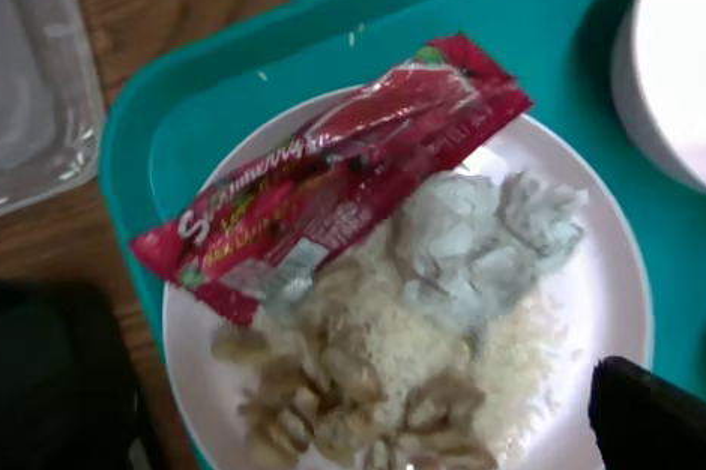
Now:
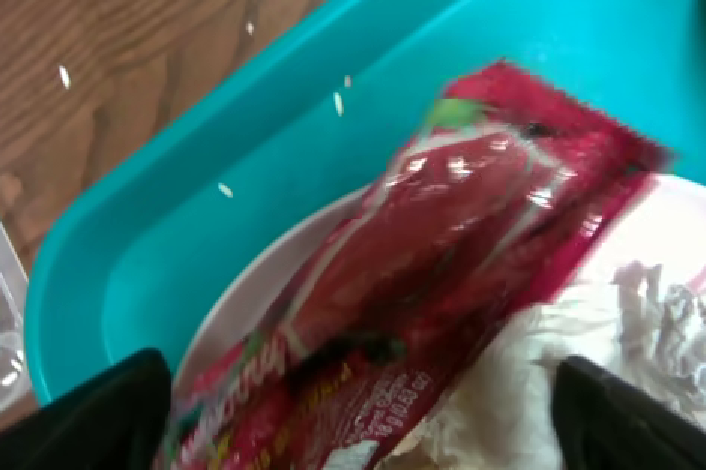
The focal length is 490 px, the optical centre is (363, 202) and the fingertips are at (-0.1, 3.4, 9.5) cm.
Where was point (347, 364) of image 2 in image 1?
[334, 167]
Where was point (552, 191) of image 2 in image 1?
[468, 101]
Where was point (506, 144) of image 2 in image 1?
[450, 77]
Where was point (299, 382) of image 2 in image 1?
[302, 175]
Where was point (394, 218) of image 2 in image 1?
[380, 98]
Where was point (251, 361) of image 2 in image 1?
[282, 148]
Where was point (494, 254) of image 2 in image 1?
[432, 124]
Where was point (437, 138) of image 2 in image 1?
[414, 65]
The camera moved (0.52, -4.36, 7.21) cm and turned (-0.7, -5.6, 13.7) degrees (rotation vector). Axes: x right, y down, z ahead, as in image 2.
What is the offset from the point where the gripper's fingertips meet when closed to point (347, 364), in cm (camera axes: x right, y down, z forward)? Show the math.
In image 1: (334, 167)
Lens distortion: small
With the camera's turn undone = (334, 167) rotated by (0.7, 5.6, -13.7) degrees = (373, 163)
Shift in y = 163 − 364 = -201 px
Pixels from centre = 163 − 202 = -39 px
Depth = (focal length × move down − pixels from centre × move ahead) / shift = (490 × (-4.36) − (-39) × 7.21) / (-201) = (-2136.4 − (-281.19)) / (-201) = -1855.21 / (-201) = 9.2 cm
Right of the camera = (x − centre x) × depth / focal length = (347 − 363) × 9.2 / 490 = -0.3 cm
Down from the camera = (y − centre y) × depth / focal length = (364 − 202) × 9.2 / 490 = 3.0 cm
Offset = (right, down, depth) − fingertips = (-0.3, 3.0, 9.2) − (-0.1, 3.4, 9.5) = (-0.2, -0.4, -0.3) cm
If I closed now, would that point be between the fingertips? yes
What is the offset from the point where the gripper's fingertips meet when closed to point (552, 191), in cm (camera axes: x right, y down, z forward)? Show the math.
In image 1: (468, 101)
Lens distortion: small
With the camera's turn undone = (468, 101) rotated by (0.7, 5.6, -13.7) degrees = (491, 64)
Shift in y = 64 − 191 = -127 px
Pixels from centre = 64 − 202 = -138 px
Depth = (focal length × move down − pixels from centre × move ahead) / shift = (490 × (-4.36) − (-138) × 7.21) / (-127) = (-2136.4 − (-994.98)) / (-127) = -1141.42 / (-127) = 9.0 cm
Right of the camera = (x − centre x) × depth / focal length = (552 − 363) × 9.0 / 490 = 3.5 cm
Down from the camera = (y − centre y) × depth / focal length = (191 − 202) × 9.0 / 490 = -0.2 cm
Offset = (right, down, depth) − fingertips = (3.5, -0.2, 9.0) − (-0.1, 3.4, 9.5) = (3.6, -3.6, -0.5) cm
If I closed now, would that point be between the fingertips? no
